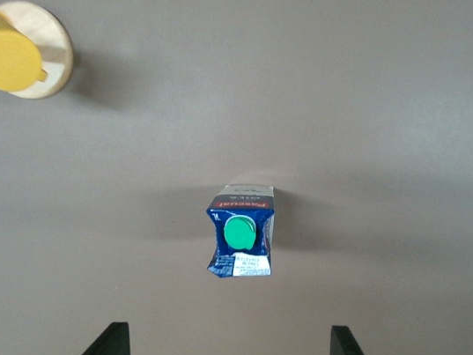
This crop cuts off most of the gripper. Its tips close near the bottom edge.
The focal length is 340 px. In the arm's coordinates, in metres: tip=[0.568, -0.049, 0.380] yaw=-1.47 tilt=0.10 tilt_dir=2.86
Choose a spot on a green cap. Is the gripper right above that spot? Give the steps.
Green cap: pixel (240, 229)
Going straight down, the gripper lands at: (248, 245)
Error right in the image: about -0.006 m
Error up in the image: about 0.016 m
Image right, in the arm's axes = (cos(yaw), sin(yaw)) = (cos(-1.47), sin(-1.47)) = (0.101, -0.995)
Image up, in the arm's axes = (-sin(yaw), cos(yaw)) = (0.995, 0.101)
Move = error right * image right + error up * image up = -0.006 * (0.101, -0.995) + 0.016 * (0.995, 0.101) = (0.015, 0.008) m
Target = tip + move = (0.568, -0.049) + (0.015, 0.008) = (0.583, -0.041) m
Distance to move = sqrt(0.015^2 + 0.008^2) = 0.017 m
Lined up (within 0.02 m)? 0.017 < 0.02, so yes
